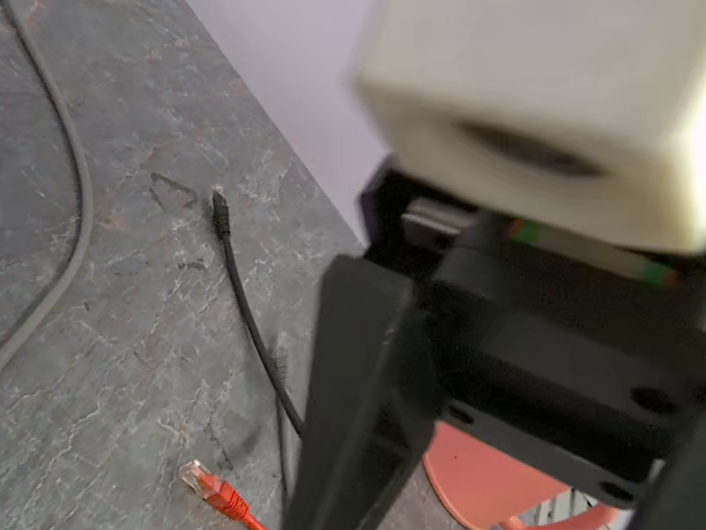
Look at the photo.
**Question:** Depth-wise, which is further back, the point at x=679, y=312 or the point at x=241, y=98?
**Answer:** point at x=241, y=98

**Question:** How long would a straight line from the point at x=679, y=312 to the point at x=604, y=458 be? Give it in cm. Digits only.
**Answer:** 4.7

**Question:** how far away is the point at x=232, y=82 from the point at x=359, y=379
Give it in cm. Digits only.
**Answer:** 58.4

